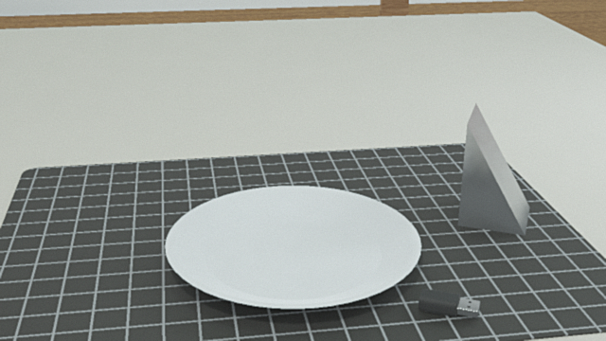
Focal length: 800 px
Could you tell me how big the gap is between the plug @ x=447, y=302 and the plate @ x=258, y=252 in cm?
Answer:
1.3
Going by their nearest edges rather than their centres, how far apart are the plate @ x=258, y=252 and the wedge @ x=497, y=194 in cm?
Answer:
4.4
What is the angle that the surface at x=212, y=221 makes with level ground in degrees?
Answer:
26
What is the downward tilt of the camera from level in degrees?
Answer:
23
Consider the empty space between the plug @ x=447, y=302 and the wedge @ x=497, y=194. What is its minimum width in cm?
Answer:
10.8
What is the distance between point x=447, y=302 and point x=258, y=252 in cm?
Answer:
13.5
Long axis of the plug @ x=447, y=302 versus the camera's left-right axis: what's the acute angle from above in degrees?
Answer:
19
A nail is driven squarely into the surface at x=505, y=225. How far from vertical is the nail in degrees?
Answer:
90
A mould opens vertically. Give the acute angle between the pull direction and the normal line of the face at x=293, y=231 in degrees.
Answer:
0
